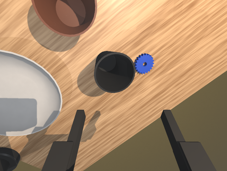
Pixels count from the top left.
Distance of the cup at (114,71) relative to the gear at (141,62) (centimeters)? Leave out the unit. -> 7.6
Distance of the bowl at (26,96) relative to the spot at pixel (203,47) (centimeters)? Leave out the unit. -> 49.2
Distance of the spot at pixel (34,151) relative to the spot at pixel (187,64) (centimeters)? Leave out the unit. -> 53.6
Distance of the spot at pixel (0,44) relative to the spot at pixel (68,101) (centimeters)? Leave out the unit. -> 17.7
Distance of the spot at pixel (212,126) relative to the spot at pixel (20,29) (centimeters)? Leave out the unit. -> 224.6
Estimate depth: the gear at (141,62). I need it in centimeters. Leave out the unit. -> 29.6
